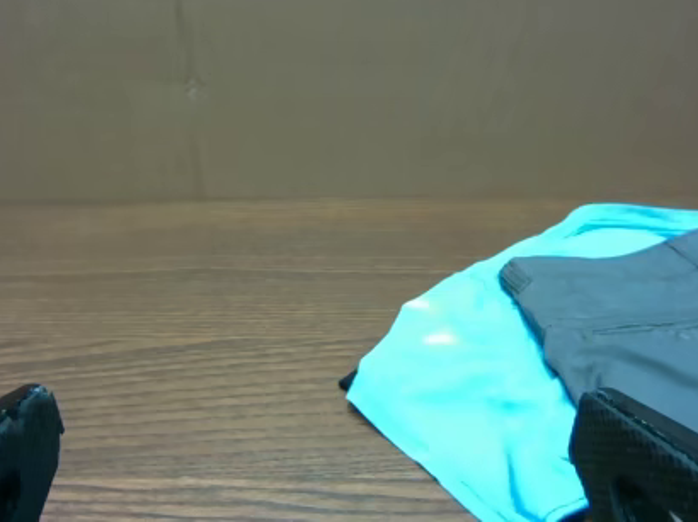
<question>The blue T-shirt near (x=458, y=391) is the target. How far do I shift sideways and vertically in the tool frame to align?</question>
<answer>3.4 inches right; 6.7 inches down</answer>
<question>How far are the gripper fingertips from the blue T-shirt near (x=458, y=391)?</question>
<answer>10.6 inches</answer>
